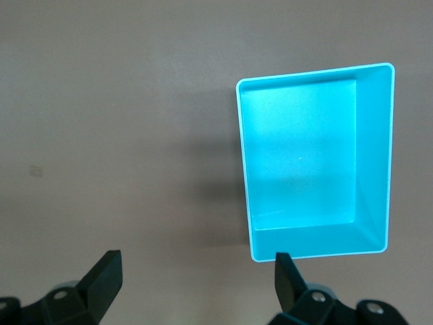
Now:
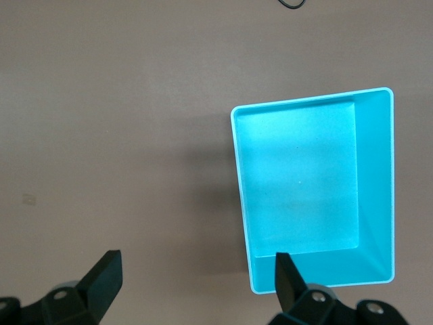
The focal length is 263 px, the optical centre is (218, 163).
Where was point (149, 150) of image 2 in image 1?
[154, 124]
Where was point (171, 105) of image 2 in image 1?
[176, 80]
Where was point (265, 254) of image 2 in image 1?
[265, 227]
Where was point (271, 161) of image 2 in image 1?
[273, 137]
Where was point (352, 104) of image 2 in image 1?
[354, 81]
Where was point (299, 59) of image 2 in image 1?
[304, 36]
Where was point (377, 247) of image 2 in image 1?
[372, 220]
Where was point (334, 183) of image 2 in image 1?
[333, 160]
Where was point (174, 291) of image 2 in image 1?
[176, 261]
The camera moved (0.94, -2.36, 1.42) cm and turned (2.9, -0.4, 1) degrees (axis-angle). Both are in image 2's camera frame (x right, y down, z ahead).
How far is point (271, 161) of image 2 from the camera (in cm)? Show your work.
Match in image 1: (273, 137)
Lens distortion: small
Corrected for the turn = (273, 137) rotated by (-2.9, 0.4, -1) degrees = (274, 149)
Disparity in y = 149 - 161 = -12 px
Pixels from centre = 149 - 163 = -14 px
Depth = (focal length * move down - pixels from centre * move ahead) / disparity = (263 * (-2.36) - (-14) * 1.42) / (-12) = (-620.68 - (-19.88)) / (-12) = -600.8 / (-12) = 50.1 cm
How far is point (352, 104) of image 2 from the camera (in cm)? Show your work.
Match in image 1: (354, 81)
Lens distortion: small
Corrected for the turn = (354, 81) rotated by (-2.9, 0.4, -1) degrees = (353, 93)
Disparity in y = 93 - 104 = -11 px
Pixels from centre = 93 - 163 = -70 px
Depth = (focal length * move down - pixels from centre * move ahead) / disparity = (263 * (-2.36) - (-70) * 1.42) / (-11) = (-620.68 - (-99.4)) / (-11) = -521.28 / (-11) = 47.4 cm
